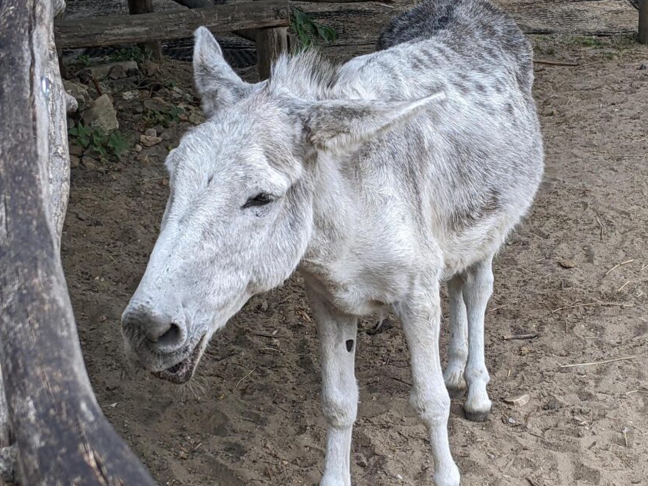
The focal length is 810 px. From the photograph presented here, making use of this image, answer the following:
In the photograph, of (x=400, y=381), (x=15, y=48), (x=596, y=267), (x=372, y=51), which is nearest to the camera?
(x=15, y=48)

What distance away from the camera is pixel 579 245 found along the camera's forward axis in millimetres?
5478

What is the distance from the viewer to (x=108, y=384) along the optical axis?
4.28m

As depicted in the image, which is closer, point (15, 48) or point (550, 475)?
point (15, 48)

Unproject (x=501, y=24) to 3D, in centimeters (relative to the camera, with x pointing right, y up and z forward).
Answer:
(99, 122, 447)

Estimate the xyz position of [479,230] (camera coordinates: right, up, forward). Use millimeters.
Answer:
(709, 58, 3660)

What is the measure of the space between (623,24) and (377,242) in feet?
24.3

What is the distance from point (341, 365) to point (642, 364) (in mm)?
1837

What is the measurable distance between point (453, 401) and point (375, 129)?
221 centimetres

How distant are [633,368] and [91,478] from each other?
3.71m

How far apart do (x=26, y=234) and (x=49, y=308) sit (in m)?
0.20

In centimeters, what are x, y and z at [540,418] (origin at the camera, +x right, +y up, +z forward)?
(109, -88, 403)

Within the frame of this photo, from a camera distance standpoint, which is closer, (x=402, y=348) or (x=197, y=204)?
(x=197, y=204)

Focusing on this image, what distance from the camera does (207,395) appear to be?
14.0 ft

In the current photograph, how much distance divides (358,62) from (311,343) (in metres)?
1.88

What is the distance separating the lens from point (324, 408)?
3509mm

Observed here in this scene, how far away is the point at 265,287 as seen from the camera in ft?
8.54

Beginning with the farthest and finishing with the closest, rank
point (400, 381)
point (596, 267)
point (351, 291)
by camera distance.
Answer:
point (596, 267) → point (400, 381) → point (351, 291)

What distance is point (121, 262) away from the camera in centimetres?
522

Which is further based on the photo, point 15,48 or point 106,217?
point 106,217

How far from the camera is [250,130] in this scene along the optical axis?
255 centimetres

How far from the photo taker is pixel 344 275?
3.01 metres

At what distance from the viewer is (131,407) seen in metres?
4.13
